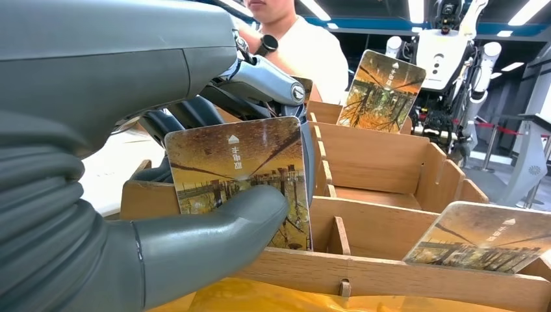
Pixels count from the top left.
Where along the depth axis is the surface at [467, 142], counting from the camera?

68.2in

